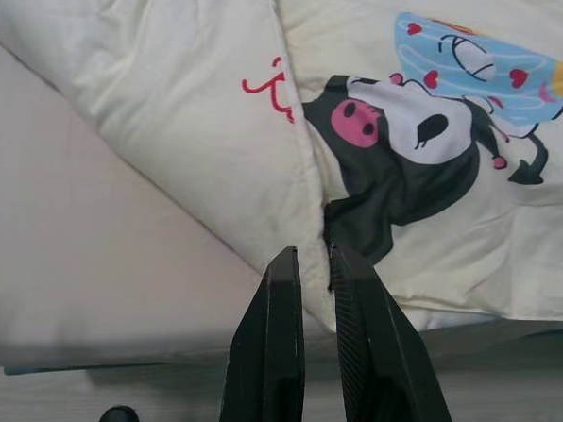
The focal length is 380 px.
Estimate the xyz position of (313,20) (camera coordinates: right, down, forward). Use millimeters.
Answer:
(27, -164, 327)

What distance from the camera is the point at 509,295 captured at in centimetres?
26.7

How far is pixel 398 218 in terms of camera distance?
263 millimetres

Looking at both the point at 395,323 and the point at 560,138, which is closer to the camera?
the point at 395,323

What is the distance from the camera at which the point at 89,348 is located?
30.0 centimetres

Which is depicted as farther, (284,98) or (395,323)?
(284,98)

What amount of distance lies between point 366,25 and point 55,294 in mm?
339

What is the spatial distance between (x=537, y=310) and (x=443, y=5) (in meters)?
0.269

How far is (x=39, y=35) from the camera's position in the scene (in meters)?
0.293

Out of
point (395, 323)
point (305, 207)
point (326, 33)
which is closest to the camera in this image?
point (395, 323)

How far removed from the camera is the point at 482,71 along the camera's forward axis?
301mm

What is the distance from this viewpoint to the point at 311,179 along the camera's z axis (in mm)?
260

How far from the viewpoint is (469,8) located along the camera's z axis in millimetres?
344

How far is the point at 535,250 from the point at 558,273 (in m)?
0.024

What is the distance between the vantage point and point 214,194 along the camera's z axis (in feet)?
0.881

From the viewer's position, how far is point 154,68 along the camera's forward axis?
278 millimetres

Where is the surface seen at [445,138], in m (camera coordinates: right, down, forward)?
(0.114, -0.051, 0.266)

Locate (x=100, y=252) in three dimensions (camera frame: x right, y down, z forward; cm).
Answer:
(-14.8, 3.4, 31.2)

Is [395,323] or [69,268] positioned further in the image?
[69,268]

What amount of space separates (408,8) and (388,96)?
117 millimetres

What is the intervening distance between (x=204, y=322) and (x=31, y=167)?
20.8 cm

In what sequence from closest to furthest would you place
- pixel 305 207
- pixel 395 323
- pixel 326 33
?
pixel 395 323
pixel 305 207
pixel 326 33

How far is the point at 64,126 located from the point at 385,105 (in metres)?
0.282
